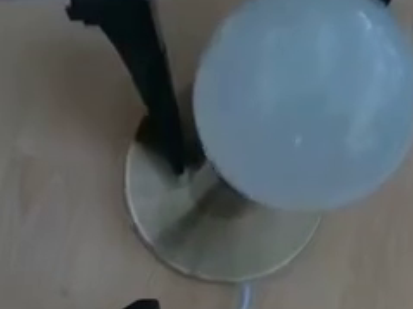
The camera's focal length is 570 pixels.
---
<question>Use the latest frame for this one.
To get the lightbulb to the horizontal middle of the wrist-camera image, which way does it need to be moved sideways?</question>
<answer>Left</answer>
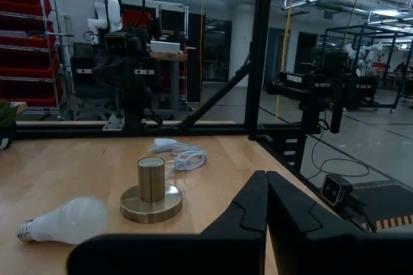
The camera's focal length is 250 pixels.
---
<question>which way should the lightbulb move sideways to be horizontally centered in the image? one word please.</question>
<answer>Right</answer>
